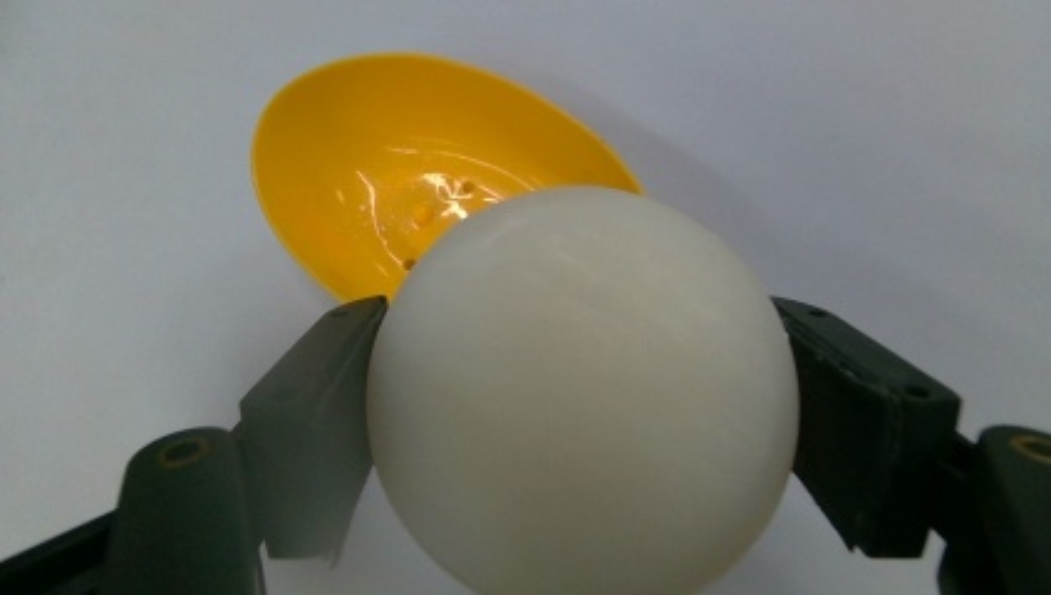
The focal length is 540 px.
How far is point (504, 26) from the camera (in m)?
0.22
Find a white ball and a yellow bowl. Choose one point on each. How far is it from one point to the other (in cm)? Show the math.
White ball: pixel (586, 402), depth ≈ 7.2 cm
Yellow bowl: pixel (402, 140), depth ≈ 17.6 cm
Difference in the image plane ≈ 8.1 cm
Depth difference = 17.6 - 7.2 = 10.4 cm
Distance = sqrt(difference in the image plane^2 + depth difference^2) = sqrt(8.1^2 + 10.4^2) = 13.2 cm
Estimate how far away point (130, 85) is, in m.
0.25
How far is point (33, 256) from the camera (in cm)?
23.0
